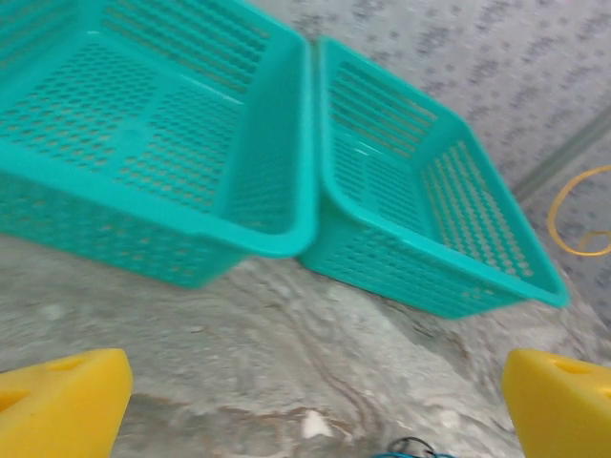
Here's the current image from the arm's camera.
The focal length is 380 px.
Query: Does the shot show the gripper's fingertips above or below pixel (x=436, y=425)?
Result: above
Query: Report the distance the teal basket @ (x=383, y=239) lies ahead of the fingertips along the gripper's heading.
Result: approximately 0.179 meters
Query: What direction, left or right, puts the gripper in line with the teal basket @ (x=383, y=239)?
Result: right
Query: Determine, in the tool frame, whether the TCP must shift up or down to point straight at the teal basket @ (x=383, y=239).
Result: down
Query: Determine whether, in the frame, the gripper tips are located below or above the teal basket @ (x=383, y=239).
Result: below
